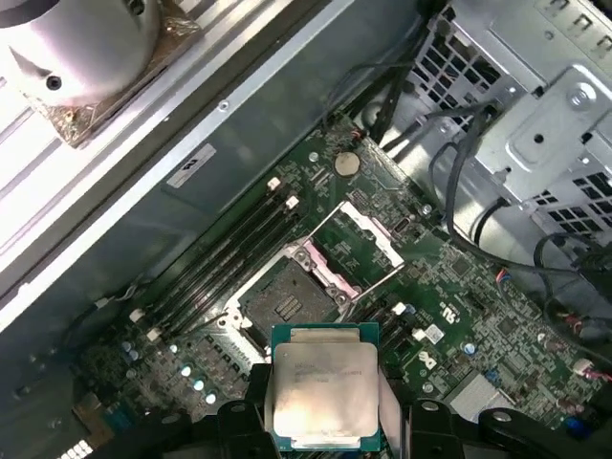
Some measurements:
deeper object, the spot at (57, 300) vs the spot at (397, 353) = the spot at (397, 353)
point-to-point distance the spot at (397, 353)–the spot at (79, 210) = 227mm
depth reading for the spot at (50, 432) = 232mm
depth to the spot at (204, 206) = 265mm
